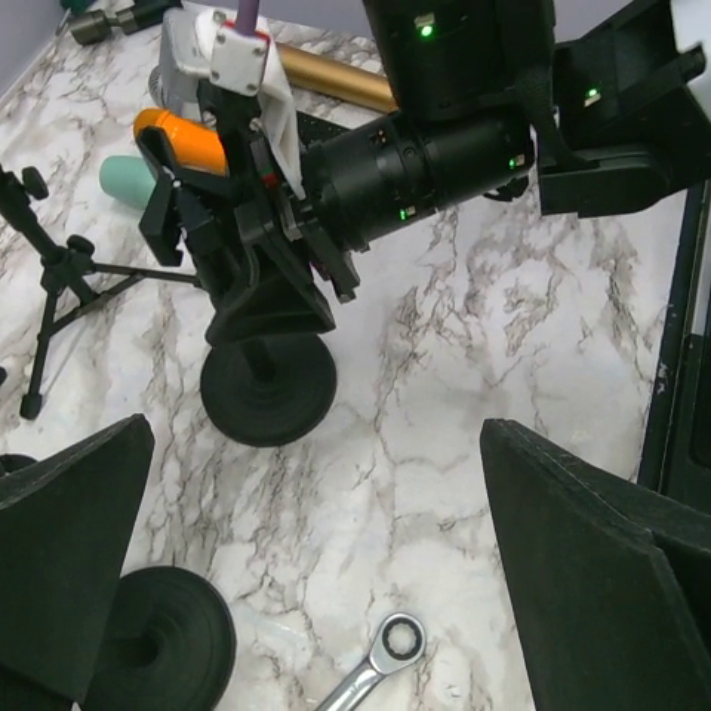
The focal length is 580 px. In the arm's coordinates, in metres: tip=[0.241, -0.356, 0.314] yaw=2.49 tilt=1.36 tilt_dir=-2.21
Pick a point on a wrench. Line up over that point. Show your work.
Wrench: at (388, 658)
Going straight down, the gripper lands at: (361, 581)
Offset right in the image ≈ 0.017 m
Offset up in the image ≈ -0.049 m
Image right, in the arm's axes = (cos(yaw), sin(yaw)) = (cos(2.49), sin(2.49)) = (-0.795, 0.606)
Image up, in the arm's axes = (-sin(yaw), cos(yaw)) = (-0.606, -0.795)
Move = offset right · image right + offset up · image up = 0.017 · (-0.795, 0.606) + (-0.049) · (-0.606, -0.795) = (0.016, 0.049) m
Goal = tip + move = (0.241, -0.356) + (0.016, 0.049) = (0.257, -0.307) m
Distance to move = √(0.016² + 0.049²) = 0.052 m
Lined up before the move (within 0.02 m)? 0.052 ≥ 0.02, so no
